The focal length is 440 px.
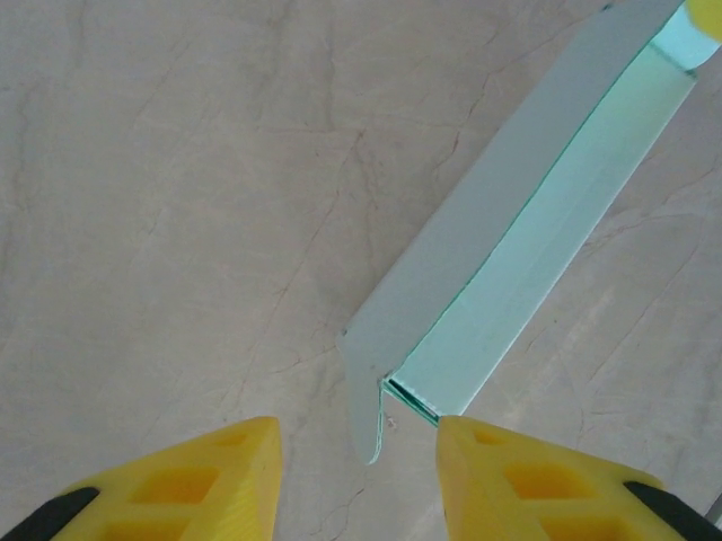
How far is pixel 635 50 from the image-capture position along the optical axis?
0.122 metres

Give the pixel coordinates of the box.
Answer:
(496, 259)

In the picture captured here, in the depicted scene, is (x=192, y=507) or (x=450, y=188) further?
(x=450, y=188)

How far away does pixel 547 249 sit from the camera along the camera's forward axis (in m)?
0.141

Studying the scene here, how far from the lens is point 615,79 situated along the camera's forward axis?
12.1cm

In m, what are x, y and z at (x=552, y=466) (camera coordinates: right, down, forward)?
(0.031, 0.031, 0.070)

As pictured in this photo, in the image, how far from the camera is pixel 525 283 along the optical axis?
14.0cm

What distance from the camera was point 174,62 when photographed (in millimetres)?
249

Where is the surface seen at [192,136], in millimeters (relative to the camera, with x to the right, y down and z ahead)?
(-90, -75, 246)

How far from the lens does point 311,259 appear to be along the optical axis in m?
0.243

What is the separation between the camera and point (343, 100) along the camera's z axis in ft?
0.822

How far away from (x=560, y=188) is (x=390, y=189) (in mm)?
116

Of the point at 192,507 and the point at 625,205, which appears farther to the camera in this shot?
the point at 625,205

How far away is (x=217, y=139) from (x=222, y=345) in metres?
0.114

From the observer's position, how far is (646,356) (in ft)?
0.806

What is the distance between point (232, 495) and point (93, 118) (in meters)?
0.253

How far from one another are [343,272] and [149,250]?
0.106 m

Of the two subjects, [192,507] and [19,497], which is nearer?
[192,507]
